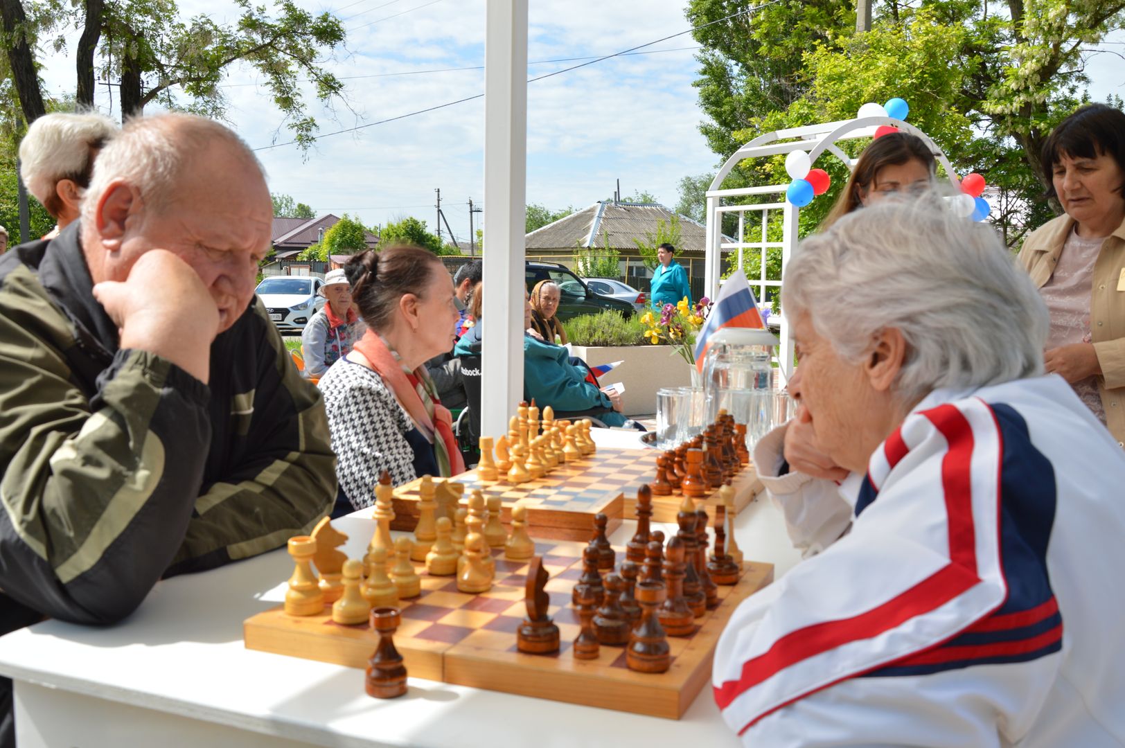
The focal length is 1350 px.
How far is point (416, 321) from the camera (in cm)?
395.5
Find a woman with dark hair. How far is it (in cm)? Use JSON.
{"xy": [393, 375], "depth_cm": 385.6}
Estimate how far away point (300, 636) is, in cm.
268.8
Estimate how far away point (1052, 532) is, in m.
2.449
